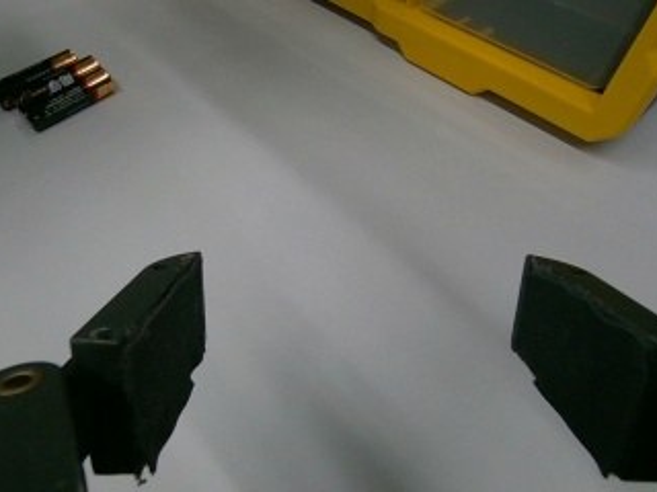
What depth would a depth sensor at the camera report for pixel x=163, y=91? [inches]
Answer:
It's about 10.1 inches away.
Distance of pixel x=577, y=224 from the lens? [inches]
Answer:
The depth is 7.8 inches.
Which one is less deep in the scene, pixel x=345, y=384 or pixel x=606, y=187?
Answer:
Pixel x=345, y=384, I think.
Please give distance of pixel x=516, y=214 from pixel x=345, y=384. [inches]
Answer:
It's about 4.3 inches.
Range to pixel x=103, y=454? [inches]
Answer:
Roughly 2.6 inches.
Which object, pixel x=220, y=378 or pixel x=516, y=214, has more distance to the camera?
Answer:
Pixel x=516, y=214 is farther.
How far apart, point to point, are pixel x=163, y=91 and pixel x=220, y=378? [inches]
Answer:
Just about 7.1 inches.
